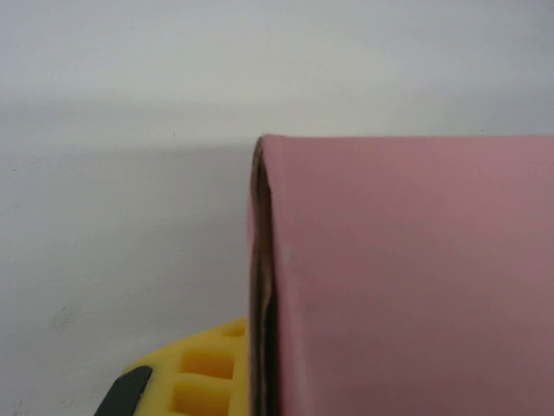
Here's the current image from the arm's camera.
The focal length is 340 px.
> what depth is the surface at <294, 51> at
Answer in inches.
13.4
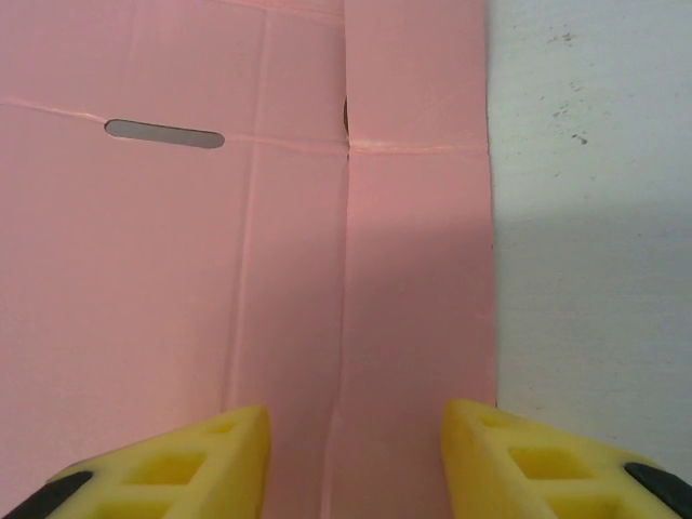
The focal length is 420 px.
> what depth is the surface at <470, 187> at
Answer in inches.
4.2
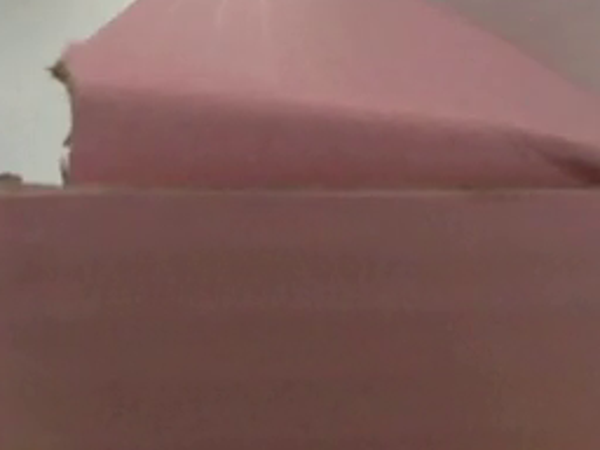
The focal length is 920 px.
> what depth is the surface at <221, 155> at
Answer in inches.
2.2
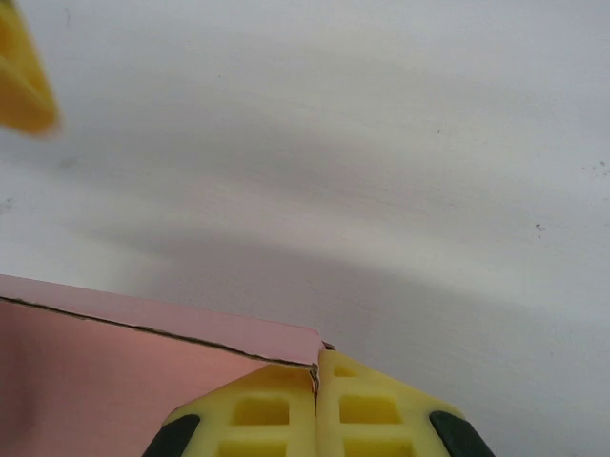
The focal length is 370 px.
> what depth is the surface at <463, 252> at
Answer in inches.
8.8
